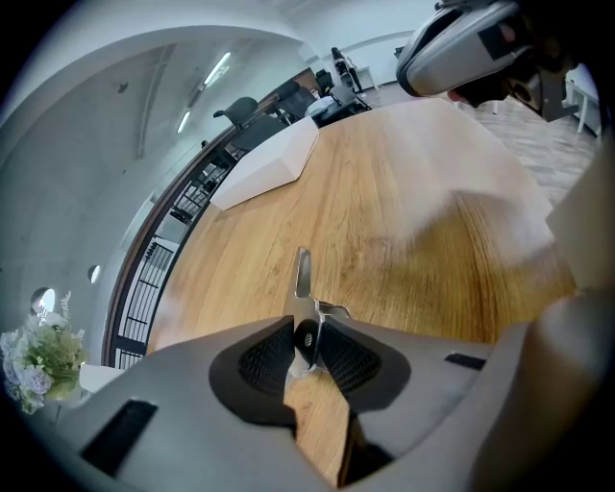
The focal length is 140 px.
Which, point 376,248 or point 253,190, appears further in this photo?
point 253,190

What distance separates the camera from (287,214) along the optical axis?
0.764 feet

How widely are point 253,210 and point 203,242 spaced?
242mm

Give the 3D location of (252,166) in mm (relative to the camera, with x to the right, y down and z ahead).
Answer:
(-125, -184, 302)

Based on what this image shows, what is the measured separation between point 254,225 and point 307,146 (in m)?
0.223

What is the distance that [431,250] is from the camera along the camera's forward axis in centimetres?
10.3

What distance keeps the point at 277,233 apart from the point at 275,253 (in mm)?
37

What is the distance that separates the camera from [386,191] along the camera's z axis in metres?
0.157

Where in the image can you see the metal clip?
[301,288]

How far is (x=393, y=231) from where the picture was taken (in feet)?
0.430

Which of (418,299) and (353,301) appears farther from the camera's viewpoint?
(353,301)

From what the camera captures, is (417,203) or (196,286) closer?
(417,203)

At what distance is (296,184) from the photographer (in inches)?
10.55

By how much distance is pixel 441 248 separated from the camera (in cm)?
9.9

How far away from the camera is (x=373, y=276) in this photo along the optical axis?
4.79 inches

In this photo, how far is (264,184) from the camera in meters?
0.297

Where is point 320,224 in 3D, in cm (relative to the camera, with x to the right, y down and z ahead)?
(1.8, -2.8, 18.5)

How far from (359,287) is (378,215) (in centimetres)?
8.1
